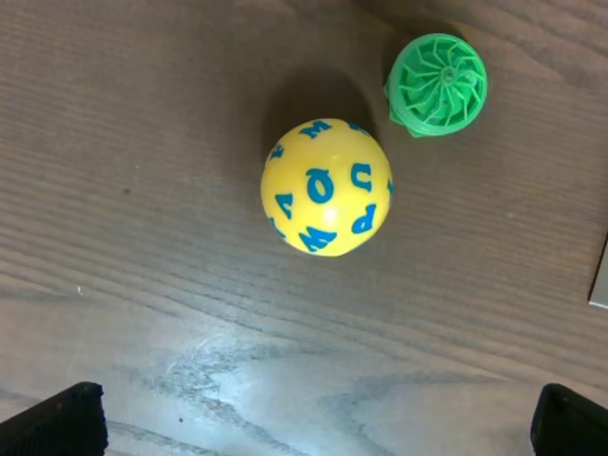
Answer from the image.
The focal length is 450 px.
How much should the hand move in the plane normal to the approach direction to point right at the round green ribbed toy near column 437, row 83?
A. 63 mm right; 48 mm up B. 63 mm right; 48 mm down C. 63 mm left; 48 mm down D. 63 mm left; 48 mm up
A
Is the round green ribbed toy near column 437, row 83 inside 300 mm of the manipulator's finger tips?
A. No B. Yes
B
